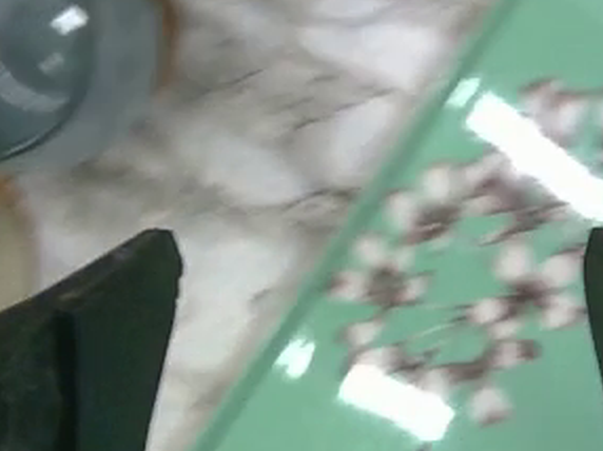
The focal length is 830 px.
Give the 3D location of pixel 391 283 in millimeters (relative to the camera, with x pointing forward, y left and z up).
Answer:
(360, -39, -25)

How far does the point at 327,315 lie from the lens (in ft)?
1.20

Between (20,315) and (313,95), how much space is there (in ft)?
0.83

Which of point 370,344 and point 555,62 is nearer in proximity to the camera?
point 555,62

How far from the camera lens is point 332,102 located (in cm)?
35.1

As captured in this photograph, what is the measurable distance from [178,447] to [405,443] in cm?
9.9

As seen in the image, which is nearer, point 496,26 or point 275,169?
point 496,26

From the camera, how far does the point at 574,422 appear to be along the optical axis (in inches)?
14.42

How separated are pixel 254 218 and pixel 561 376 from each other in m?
0.15

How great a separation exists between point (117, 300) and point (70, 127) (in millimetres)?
161

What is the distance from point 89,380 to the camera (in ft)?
0.37

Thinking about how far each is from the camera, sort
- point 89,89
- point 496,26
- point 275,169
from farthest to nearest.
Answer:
point 275,169
point 496,26
point 89,89

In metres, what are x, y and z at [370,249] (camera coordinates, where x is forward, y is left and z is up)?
(0.358, -0.030, -0.010)

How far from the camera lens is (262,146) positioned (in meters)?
0.36

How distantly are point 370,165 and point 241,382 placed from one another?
106 millimetres

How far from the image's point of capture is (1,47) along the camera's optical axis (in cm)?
34.2

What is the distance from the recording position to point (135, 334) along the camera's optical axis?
13.0cm

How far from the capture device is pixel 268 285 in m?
0.37

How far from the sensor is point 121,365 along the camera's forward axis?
12.4cm

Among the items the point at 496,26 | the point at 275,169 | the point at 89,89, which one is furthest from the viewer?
the point at 275,169

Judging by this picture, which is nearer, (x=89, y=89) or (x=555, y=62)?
(x=89, y=89)

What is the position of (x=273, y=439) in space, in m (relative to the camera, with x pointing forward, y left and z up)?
(0.377, 0.011, -0.092)

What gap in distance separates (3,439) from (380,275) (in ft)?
0.91
